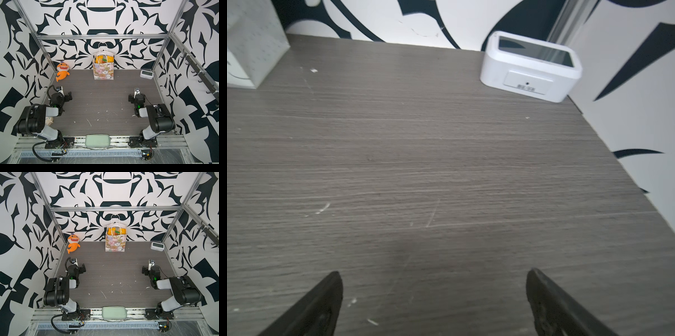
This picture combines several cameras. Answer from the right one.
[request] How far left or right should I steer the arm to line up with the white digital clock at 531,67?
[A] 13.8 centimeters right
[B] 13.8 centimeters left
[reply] [A]
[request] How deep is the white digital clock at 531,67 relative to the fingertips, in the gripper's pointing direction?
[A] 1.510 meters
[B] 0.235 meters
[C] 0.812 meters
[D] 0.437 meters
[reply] [B]
